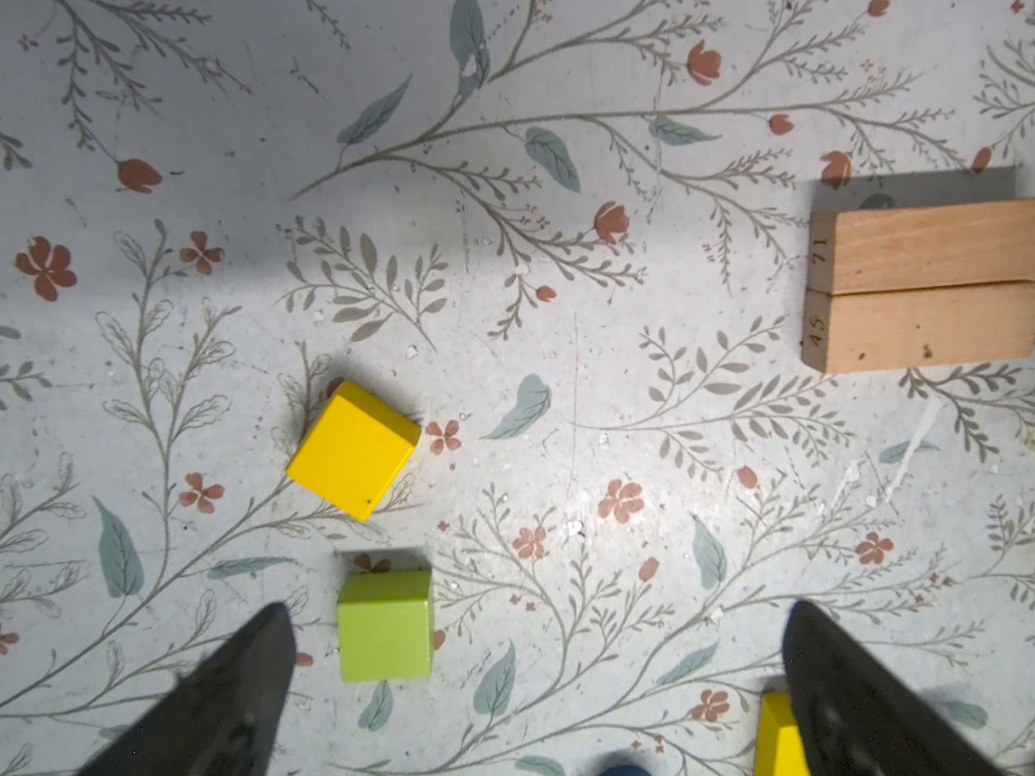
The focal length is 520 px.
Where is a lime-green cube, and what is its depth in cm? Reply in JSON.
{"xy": [384, 625], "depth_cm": 17.6}
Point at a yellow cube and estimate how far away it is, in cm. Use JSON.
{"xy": [353, 450], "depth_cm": 16.3}
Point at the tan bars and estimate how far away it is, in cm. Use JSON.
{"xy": [925, 284], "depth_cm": 16.9}
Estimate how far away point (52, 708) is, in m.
0.19
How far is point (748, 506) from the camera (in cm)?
19.6
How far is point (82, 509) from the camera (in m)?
0.17
